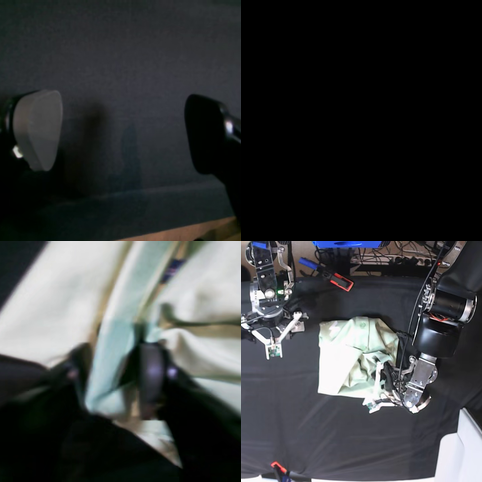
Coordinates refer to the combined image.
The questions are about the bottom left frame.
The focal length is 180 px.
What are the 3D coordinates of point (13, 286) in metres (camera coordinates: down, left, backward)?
(-0.042, 0.060, -0.100)

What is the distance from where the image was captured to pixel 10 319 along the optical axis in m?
0.104

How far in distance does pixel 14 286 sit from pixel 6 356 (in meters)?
0.045

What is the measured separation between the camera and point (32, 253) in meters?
0.095

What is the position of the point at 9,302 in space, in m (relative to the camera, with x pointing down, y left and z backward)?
(-0.033, 0.063, -0.102)

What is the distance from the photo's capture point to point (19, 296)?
99mm

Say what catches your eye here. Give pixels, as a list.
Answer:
- small blue label [172,269]
- T-shirt [235,351]

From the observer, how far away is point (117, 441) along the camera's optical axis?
0.133 meters

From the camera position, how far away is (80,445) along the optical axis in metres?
0.135

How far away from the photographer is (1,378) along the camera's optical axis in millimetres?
127

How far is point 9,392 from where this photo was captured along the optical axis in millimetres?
131

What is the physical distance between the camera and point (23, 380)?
0.126 meters
